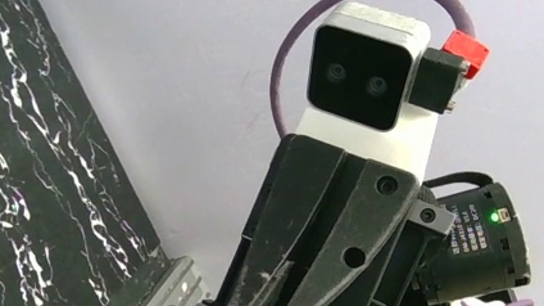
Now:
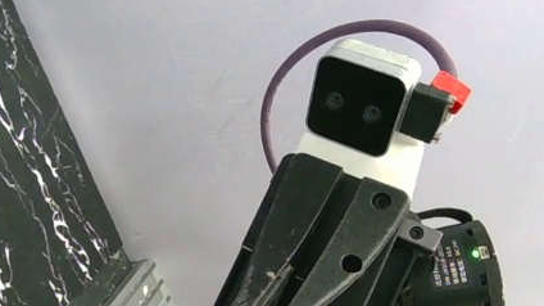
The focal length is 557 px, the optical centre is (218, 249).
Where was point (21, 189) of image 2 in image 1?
[58, 190]
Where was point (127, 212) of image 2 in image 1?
[163, 211]
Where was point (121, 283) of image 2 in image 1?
[160, 280]
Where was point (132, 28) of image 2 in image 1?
[159, 29]
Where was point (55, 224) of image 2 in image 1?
[93, 223]
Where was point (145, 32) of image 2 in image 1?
[172, 32]
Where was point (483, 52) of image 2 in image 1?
[516, 25]
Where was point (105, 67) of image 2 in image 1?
[135, 69]
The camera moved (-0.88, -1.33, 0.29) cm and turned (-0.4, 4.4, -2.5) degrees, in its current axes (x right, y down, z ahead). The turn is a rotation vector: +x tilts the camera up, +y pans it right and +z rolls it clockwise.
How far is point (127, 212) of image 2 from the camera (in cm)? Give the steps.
Match in image 1: (163, 211)
Lens distortion: small
With the camera's turn undone = (163, 211) rotated by (0.4, -4.4, 2.5) degrees = (121, 203)
Disparity in y = 203 - 212 = -9 px, too small to triangulate
Estimated depth ≈ 79.0 cm
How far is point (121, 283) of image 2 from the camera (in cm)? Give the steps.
Match in image 1: (160, 280)
Lens distortion: small
With the camera's turn undone = (160, 280) rotated by (0.4, -4.4, 2.5) degrees = (115, 273)
Disparity in y = 273 - 283 = -10 px
Pixels from centre = 273 - 249 = 24 px
Depth = (focal length * move down - pixels from centre * move ahead) / disparity = (557 * (-1.33) - 24 * 0.29) / (-10) = (-740.81 - 6.96) / (-10) = -747.77 / (-10) = 74.8 cm
